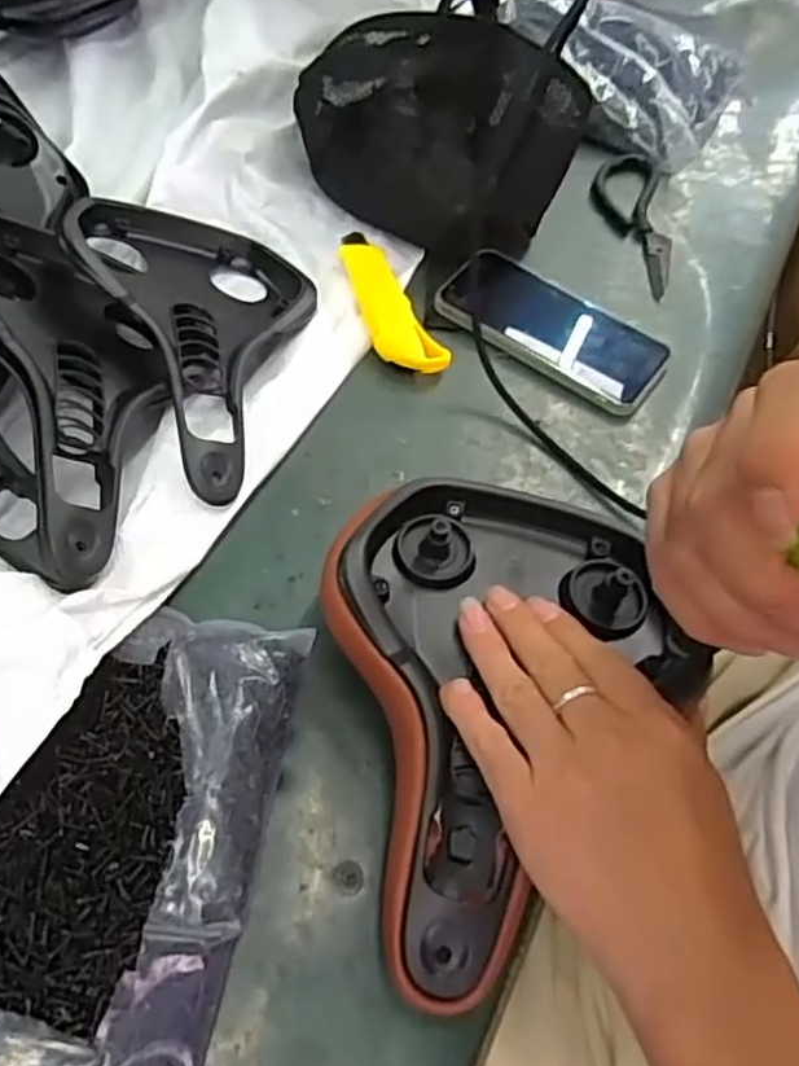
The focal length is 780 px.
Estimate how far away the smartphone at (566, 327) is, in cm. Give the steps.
Opposite edges: (447, 279), (653, 391)
True size parallel to the image plane ≈ 17.1 cm
Size in the image = √((653 − 447)² + (391 − 279)²) = 234 px
Depth = focal length × true size / size in the image = 780 × 17.1 / 234 = 57.0 cm
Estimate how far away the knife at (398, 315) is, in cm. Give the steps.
Opposite edges: (344, 238), (434, 376)
True size parallel to the image plane ≈ 12.1 cm
Size in the image = √((434 − 344)² + (376 − 238)²) = 165 px
Depth = focal length × true size / size in the image = 780 × 12.1 / 165 = 57.2 cm
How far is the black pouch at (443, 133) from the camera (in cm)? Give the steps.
Opposite edges: (294, 115), (589, 115)
True size parallel to the image plane ≈ 22.4 cm
Size in the image = 589 − 294 = 295 px
Depth = focal length × true size / size in the image = 780 × 22.4 / 295 = 59.2 cm
